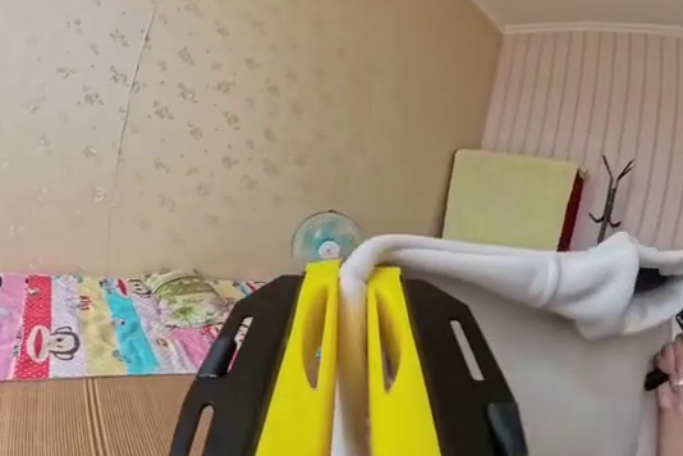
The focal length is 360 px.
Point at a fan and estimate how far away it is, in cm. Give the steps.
Pixel: (328, 233)
Opposite edges: (292, 244), (357, 229)
Size in the image = sqrt((357 - 292)**2 + (244 - 229)**2) = 67 px
Real size ~ 39.3 cm
Depth = focal length * real size / size in the image = 360 * 39.3 / 67 = 211.2 cm
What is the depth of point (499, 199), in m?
2.897
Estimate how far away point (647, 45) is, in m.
2.294
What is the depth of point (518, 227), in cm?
277.6
